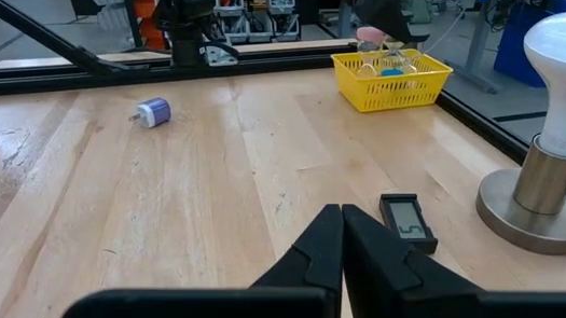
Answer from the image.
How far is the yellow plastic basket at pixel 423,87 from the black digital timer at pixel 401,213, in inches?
10.3 in.

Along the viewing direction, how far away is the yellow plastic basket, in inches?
20.0 in.

